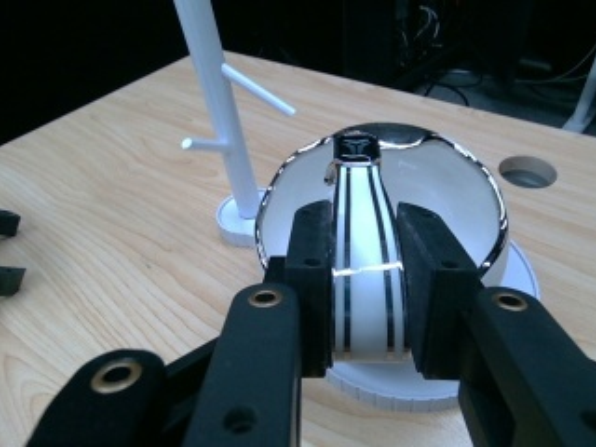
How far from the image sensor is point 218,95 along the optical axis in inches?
10.60

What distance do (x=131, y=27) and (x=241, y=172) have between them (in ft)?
2.310

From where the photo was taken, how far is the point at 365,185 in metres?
0.114

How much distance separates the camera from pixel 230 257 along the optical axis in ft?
1.084

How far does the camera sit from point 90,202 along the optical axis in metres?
0.416

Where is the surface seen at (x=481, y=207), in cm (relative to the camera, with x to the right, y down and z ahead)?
(9.8, -0.8, 20.9)

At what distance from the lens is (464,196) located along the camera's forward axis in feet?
0.729

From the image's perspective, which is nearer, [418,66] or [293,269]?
[293,269]

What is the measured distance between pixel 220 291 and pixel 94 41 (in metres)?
0.719

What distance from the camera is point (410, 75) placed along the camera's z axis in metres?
1.611

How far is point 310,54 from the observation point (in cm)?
138.8

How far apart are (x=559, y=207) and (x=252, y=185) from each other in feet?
0.818

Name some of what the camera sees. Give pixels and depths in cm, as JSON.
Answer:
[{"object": "saucer", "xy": [518, 267], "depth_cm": 26.2}, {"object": "white stand", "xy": [218, 103], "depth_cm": 27.3}, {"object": "cup", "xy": [375, 198], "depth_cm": 10.8}]

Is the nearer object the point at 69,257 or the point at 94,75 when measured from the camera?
the point at 69,257

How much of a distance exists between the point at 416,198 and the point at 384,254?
6.76 inches

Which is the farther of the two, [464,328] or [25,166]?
[25,166]

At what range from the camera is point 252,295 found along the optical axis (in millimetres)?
73

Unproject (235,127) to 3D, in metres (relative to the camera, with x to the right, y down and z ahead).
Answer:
(-0.043, -0.067, 0.287)
